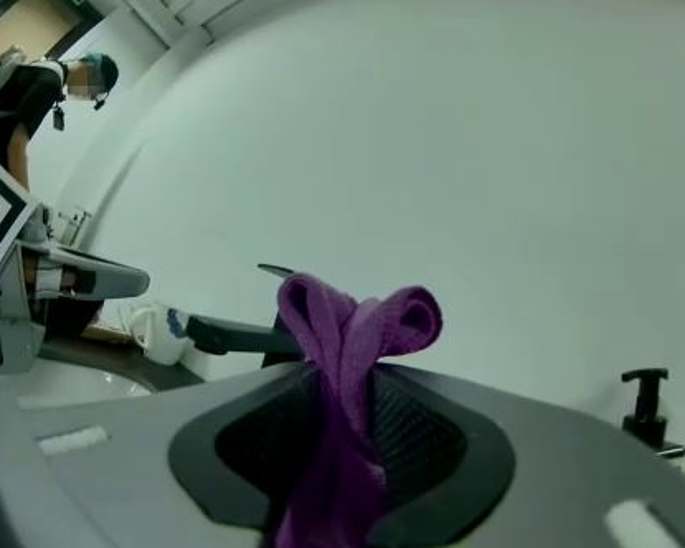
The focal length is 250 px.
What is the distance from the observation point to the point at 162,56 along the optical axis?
118.4 cm

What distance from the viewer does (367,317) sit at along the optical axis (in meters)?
0.10

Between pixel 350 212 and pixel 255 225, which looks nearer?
pixel 350 212

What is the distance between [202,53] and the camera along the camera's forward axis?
1.25 metres

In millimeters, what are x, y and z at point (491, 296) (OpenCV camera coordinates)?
(159, 28, 247)

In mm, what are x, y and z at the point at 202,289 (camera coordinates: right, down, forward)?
(-256, 34, 427)

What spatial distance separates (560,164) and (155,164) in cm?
112.0

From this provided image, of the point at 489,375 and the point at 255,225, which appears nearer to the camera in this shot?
the point at 489,375

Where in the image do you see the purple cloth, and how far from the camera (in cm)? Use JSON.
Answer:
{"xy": [344, 385], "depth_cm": 10.3}

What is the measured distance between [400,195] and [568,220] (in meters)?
0.22

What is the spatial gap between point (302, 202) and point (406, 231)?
0.18 metres

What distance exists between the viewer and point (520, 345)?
0.726ft

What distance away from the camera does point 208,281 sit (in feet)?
1.40

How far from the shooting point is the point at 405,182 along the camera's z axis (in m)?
0.33

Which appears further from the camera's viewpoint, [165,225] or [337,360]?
[165,225]

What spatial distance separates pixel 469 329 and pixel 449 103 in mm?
354

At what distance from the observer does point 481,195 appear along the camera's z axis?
278 millimetres

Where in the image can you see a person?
[30, 99]

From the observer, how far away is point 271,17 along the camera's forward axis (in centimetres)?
96.3
